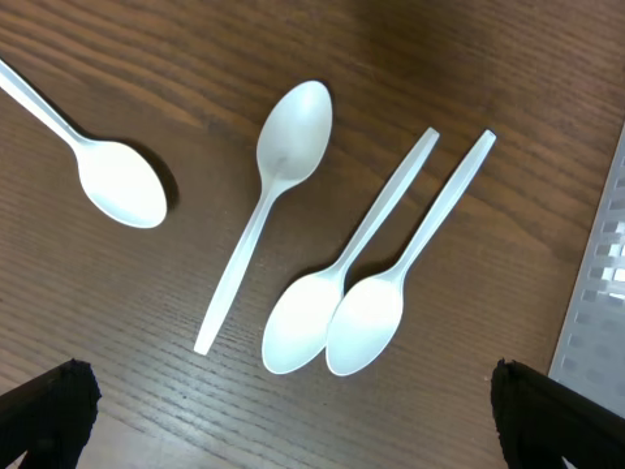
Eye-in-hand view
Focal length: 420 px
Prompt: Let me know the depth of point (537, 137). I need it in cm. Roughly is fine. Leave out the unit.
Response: 26

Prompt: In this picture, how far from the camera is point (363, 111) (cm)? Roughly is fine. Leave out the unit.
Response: 25

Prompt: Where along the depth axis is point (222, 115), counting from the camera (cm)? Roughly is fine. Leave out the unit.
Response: 25

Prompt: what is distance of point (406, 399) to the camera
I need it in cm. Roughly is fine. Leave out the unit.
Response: 25

